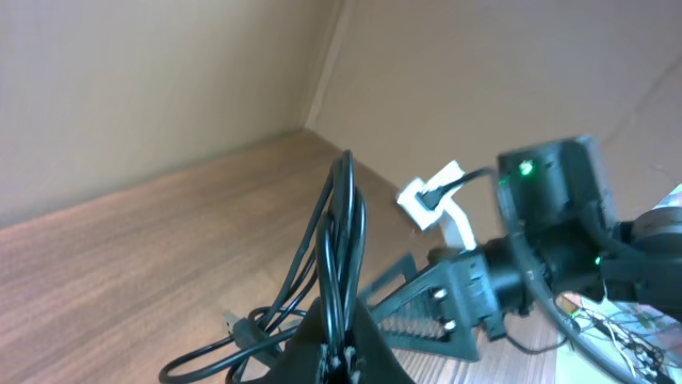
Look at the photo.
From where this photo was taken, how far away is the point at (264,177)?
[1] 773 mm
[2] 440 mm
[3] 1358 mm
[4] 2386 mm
[1] 773 mm
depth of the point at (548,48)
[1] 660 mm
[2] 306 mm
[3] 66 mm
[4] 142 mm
[1] 660 mm
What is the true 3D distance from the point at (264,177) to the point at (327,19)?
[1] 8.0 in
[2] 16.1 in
[2] 16.1 in
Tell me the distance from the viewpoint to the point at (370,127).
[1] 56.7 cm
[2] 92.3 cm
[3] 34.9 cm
[2] 92.3 cm
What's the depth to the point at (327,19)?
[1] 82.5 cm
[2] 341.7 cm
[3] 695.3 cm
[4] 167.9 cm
[1] 82.5 cm
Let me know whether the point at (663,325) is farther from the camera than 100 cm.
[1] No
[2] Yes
[2] Yes
